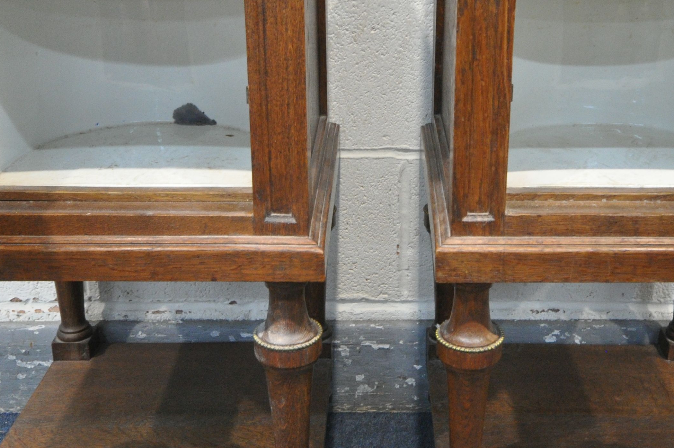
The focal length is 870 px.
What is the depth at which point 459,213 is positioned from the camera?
1.06m

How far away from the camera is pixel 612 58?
1.33 meters

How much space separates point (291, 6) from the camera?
38.1 inches

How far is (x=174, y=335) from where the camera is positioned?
5.90 ft

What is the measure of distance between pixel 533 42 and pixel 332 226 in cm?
43

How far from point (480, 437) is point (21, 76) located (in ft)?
2.66

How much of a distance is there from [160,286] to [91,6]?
2.20 ft

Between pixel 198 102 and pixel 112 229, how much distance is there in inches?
12.9

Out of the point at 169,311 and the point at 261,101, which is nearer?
the point at 261,101

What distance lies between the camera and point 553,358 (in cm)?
168

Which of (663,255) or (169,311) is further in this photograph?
(169,311)

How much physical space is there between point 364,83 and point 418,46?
12 centimetres

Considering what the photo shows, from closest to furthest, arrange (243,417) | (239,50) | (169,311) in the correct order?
(239,50) → (243,417) → (169,311)

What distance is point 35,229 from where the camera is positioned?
111 cm

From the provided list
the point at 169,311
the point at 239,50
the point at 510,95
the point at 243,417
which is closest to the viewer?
the point at 510,95

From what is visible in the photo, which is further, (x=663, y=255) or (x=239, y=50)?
(x=239, y=50)

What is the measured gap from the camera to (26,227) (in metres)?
1.11

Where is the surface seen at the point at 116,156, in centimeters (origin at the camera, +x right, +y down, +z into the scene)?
(-31, -10, 125)

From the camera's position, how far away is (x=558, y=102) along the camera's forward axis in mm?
1355

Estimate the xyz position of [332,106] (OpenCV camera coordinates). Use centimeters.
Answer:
(-1, -22, 159)

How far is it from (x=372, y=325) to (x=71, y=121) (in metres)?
0.72

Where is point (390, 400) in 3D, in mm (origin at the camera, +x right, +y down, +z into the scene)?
(110, 355, 1794)

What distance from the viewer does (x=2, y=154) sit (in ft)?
3.91
